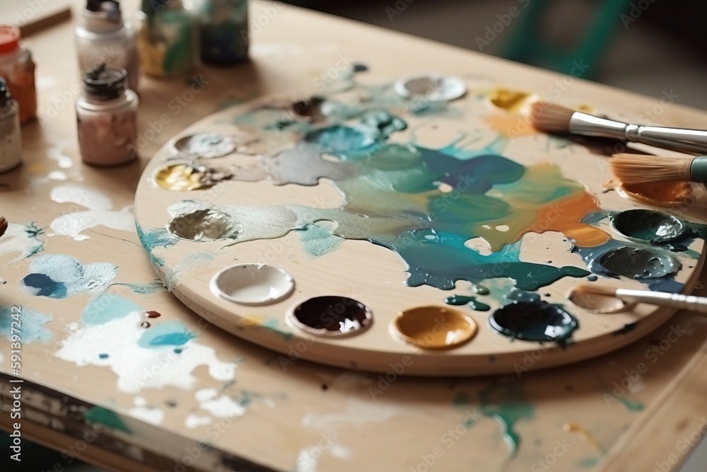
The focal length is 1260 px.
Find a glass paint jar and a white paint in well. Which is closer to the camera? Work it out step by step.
Glass paint jar: pixel (107, 118), depth ≈ 80.9 cm
White paint in well: pixel (252, 284), depth ≈ 70.0 cm
Compare the depths: 70.0 < 80.9
Closer: white paint in well
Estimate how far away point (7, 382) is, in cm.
64.1
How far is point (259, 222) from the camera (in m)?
0.741
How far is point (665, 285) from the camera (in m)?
0.689
